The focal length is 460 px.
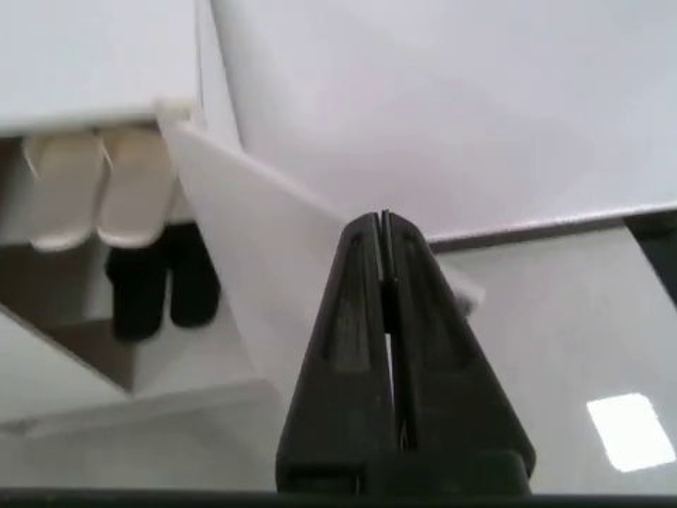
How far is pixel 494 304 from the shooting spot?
1.162m

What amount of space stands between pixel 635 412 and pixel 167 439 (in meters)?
1.055

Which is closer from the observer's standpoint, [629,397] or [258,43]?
[258,43]

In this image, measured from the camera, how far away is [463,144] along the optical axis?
0.819 m

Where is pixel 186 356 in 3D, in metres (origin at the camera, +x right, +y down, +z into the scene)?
(-0.318, 0.214, 0.973)

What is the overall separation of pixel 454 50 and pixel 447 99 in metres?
0.082

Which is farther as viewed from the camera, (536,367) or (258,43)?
(536,367)

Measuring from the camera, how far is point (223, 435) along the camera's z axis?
1018mm

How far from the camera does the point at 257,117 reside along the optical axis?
69.0cm

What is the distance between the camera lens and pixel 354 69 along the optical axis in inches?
25.89

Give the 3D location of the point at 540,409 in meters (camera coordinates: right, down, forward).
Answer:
(0.463, 0.357, 1.049)

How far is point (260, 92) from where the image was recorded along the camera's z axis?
0.656 metres

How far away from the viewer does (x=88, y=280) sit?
83.2 cm

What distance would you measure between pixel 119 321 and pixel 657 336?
3.979ft

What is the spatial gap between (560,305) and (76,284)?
1089 mm

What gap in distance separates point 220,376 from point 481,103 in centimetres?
71.9

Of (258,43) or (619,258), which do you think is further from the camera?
(619,258)

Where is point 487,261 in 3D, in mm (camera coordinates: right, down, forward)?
(393, 20, 1219)

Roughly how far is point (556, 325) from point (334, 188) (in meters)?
0.693

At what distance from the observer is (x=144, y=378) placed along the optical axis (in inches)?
37.50

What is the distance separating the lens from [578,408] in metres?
1.049
